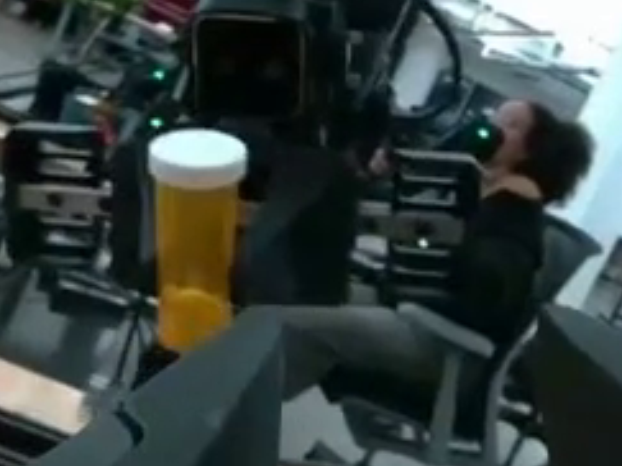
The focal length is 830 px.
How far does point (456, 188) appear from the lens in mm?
352

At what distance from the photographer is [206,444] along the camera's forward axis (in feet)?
0.224

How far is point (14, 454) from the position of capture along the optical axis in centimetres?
63.1

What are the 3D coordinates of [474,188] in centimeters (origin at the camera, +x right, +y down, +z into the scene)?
(7.1, -1.9, 35.4)

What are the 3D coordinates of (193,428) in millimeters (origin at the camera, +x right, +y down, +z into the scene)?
(-10, 17, 72)

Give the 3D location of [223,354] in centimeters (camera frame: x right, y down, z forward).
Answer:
(-0.9, 1.3, 8.8)

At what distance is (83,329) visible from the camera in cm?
276.2

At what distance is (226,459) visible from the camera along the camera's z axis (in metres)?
0.071

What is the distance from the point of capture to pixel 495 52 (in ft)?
16.021

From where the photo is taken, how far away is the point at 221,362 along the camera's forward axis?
8.6cm

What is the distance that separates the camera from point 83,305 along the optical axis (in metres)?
2.865

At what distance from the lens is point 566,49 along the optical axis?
15.898 ft
